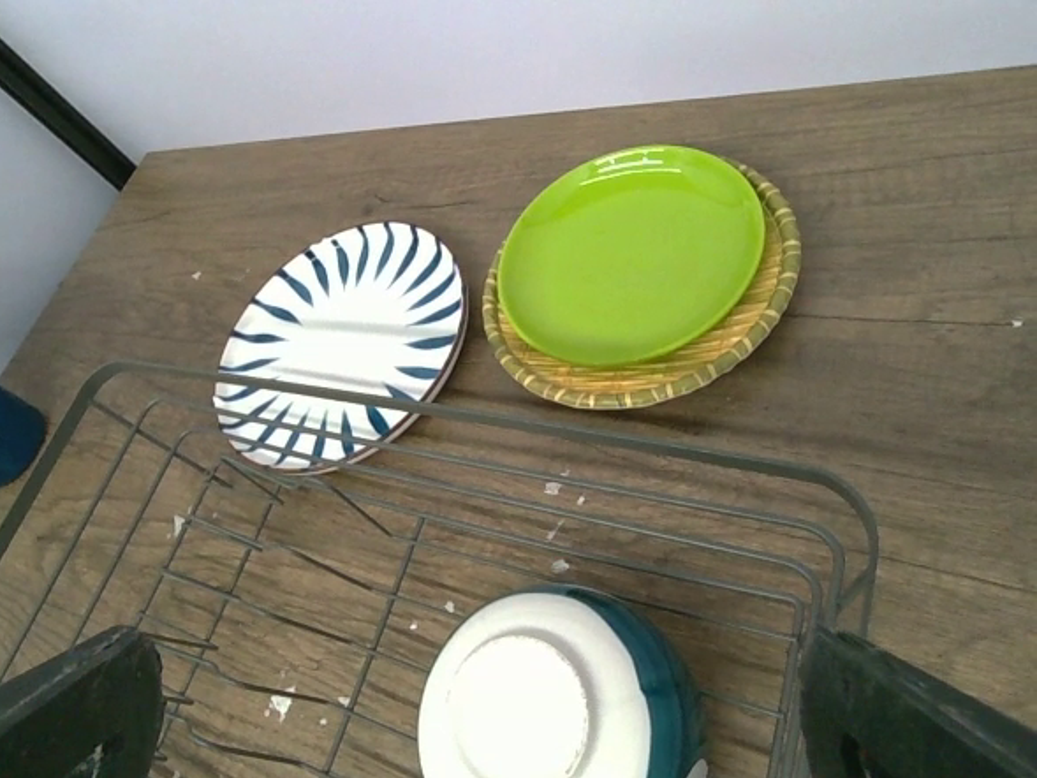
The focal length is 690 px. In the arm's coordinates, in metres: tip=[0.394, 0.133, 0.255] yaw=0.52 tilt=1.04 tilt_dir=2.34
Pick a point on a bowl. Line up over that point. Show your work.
Bowl: at (562, 722)
Where the gripper would land: (688, 776)
Error right in the image ≈ -0.034 m
Error up in the image ≈ 0.015 m
Image right, in the arm's axes = (cos(yaw), sin(yaw)) = (cos(0.52), sin(0.52)) = (0.868, 0.497)
Image up, in the arm's axes = (-sin(yaw), cos(yaw)) = (-0.497, 0.868)
Move = error right × image right + error up × image up = -0.034 × (0.868, 0.497) + 0.015 × (-0.497, 0.868) = (-0.037, -0.004) m
Goal = tip + move = (0.394, 0.133) + (-0.037, -0.004) = (0.357, 0.129) m
Distance to move = √((-0.037)² + (-0.004)²) = 0.037 m
Lined up before moving (within 0.02 m)? 0.037 ≥ 0.02, so no
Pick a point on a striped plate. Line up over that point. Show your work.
Striped plate: at (361, 315)
Where the gripper would land: (688, 776)
Error right in the image ≈ -0.186 m
Error up in the image ≈ 0.301 m
Image right, in the arm's axes = (cos(yaw), sin(yaw)) = (cos(0.52), sin(0.52)) = (0.868, 0.497)
Image up, in the arm's axes = (-sin(yaw), cos(yaw)) = (-0.497, 0.868)
Move = error right × image right + error up × image up = -0.186 × (0.868, 0.497) + 0.301 × (-0.497, 0.868) = (-0.311, 0.169) m
Goal = tip + move = (0.394, 0.133) + (-0.311, 0.169) = (0.083, 0.302) m
Distance to move = √((-0.311)² + 0.169²) = 0.354 m
Lined up before moving (within 0.02 m)? 0.354 ≥ 0.02, so no
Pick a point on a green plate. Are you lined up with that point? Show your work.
Green plate: at (636, 250)
Where the gripper would land: (688, 776)
Error right in the image ≈ 0.010 m (measured parallel to the ground, though from here the point appears left of the landing spot)
Error up in the image ≈ 0.274 m
Image right, in the arm's axes = (cos(yaw), sin(yaw)) = (cos(0.52), sin(0.52)) = (0.868, 0.497)
Image up, in the arm's axes = (-sin(yaw), cos(yaw)) = (-0.497, 0.868)
Move = error right × image right + error up × image up = 0.010 × (0.868, 0.497) + 0.274 × (-0.497, 0.868) = (-0.127, 0.243) m
Goal = tip + move = (0.394, 0.133) + (-0.127, 0.243) = (0.267, 0.376) m
Distance to move = √((-0.127)² + 0.243²) = 0.274 m
Lined up (within 0.02 m)? 0.274 ≥ 0.02, so no
